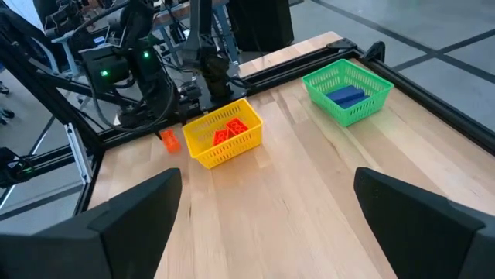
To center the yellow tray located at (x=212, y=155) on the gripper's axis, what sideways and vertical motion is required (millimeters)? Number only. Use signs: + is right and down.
[-78, 146]
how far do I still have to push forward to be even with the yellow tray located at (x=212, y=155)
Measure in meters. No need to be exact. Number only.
0.34
